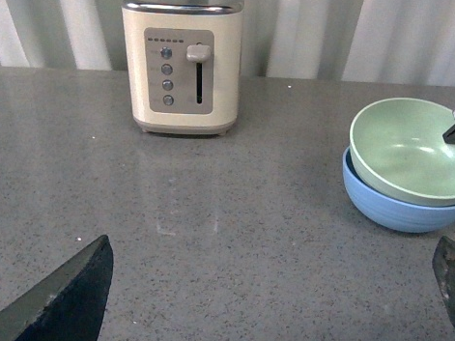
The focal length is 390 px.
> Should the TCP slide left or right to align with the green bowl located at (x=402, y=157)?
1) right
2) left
1
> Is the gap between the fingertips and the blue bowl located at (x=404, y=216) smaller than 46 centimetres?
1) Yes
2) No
1
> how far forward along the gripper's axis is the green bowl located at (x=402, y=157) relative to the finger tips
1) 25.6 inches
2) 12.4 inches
2
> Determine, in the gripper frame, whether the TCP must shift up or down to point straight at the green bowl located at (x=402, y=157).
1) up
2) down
2
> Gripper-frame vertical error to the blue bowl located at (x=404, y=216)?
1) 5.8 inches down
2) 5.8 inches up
1
